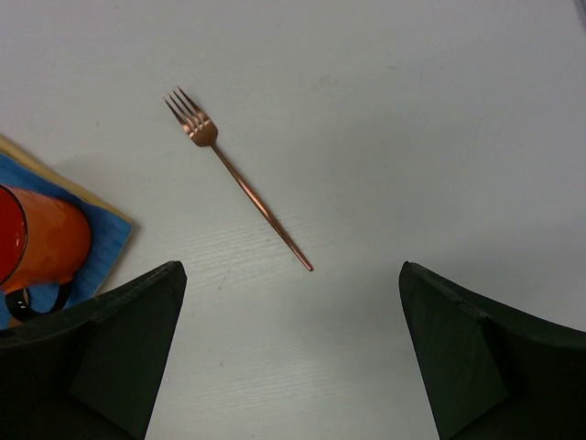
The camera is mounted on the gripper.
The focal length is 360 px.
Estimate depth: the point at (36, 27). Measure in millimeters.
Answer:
390
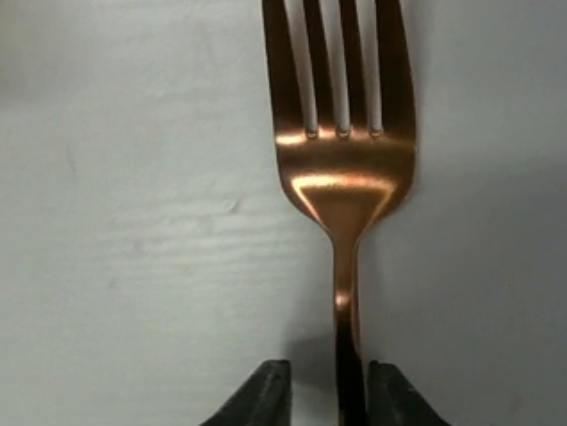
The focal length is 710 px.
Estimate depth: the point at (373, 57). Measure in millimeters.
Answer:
126
